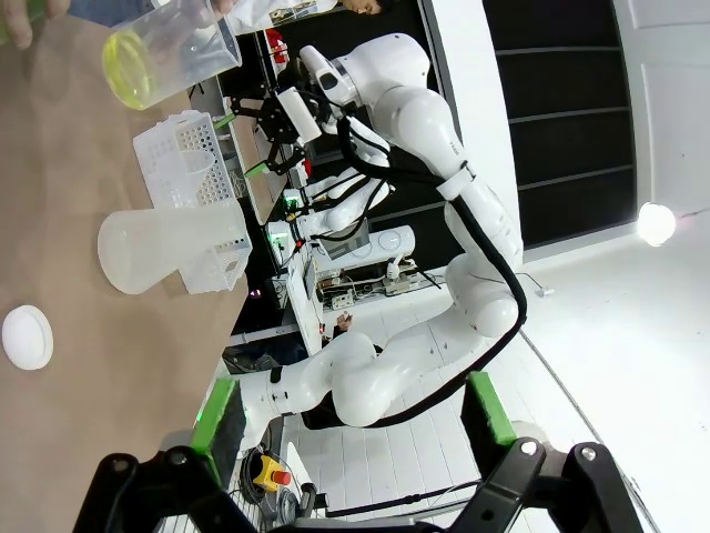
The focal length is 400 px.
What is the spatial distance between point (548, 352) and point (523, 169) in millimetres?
2282

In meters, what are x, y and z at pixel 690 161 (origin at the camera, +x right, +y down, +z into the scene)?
(3.858, -1.277, 3.272)

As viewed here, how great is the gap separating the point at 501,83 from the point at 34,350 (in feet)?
15.785

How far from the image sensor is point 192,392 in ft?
1.776

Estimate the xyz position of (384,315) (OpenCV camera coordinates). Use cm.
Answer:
(38.4, 51.5, 484.2)

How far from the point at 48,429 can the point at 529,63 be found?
5.035 metres

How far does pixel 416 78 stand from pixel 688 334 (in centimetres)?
392.0

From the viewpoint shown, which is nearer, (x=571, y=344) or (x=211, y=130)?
(x=211, y=130)

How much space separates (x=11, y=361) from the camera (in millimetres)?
229

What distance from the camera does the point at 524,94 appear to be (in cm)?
407.3

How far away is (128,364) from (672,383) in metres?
3.665

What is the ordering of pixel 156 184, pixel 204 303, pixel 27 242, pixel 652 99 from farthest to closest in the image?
pixel 652 99 > pixel 204 303 > pixel 156 184 > pixel 27 242

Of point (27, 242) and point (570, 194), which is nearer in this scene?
point (27, 242)

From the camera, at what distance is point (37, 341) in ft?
0.854

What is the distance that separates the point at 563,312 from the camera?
3.791m

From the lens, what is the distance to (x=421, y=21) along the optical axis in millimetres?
3857

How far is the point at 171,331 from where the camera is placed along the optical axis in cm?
53.2

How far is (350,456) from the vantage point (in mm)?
3066

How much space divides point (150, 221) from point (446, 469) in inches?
114.65

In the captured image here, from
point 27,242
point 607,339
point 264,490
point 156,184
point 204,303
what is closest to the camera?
point 27,242

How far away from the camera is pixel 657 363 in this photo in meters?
2.729

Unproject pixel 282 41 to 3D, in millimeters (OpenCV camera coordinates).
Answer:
(-742, -2442, 3706)

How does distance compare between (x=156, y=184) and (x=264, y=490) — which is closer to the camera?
(x=156, y=184)
